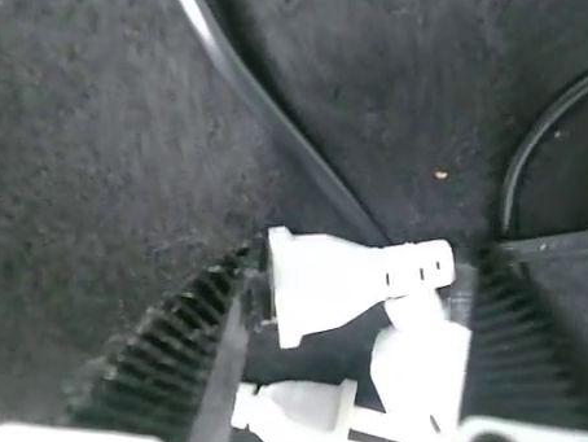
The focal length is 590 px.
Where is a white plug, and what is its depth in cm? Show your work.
Pixel: (328, 279)
Opposite edges: (273, 288), (453, 273)
Size in pixels = sqrt((453 - 273)**2 + (288 - 273)**2) = 181 px
Physical size ~ 3.6 cm
Distance = focal length * physical size / size in pixels = 590 * 3.6 / 181 = 11.7 cm
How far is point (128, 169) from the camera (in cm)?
11.9
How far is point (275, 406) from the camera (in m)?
0.139
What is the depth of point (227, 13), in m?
0.103
